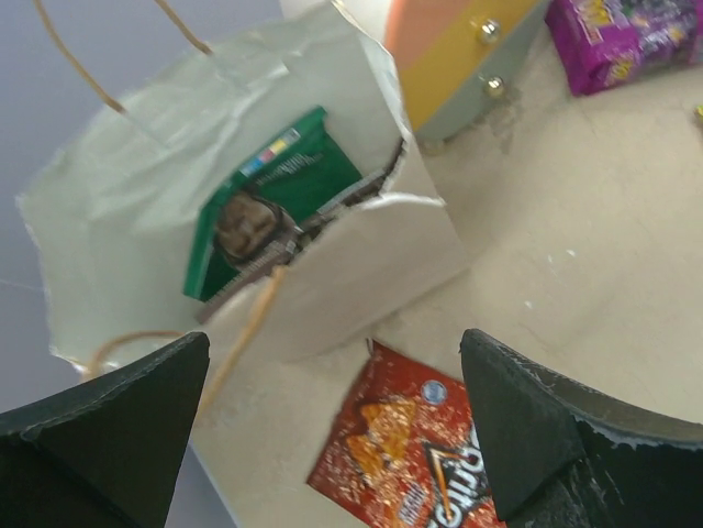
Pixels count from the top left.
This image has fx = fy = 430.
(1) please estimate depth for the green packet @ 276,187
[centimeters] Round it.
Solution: 38 centimeters
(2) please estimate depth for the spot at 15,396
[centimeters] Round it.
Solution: 45 centimeters
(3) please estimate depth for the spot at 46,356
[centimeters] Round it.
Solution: 52 centimeters
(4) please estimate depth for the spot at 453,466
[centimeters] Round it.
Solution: 42 centimeters
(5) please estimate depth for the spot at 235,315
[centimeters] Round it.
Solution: 23 centimeters
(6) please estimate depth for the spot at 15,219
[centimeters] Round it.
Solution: 53 centimeters
